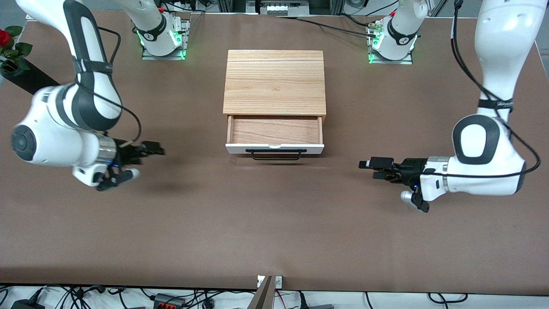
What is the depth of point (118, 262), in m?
0.989
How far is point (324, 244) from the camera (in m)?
1.008
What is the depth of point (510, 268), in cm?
98.0
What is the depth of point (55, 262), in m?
0.986
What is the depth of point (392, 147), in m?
1.126
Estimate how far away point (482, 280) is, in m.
0.966
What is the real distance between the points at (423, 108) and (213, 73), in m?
0.920
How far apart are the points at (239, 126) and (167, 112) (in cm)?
37.7
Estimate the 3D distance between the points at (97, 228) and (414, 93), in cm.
137.2
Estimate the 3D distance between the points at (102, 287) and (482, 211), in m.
1.393
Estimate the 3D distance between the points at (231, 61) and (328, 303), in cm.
90.8
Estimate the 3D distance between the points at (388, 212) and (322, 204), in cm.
24.6
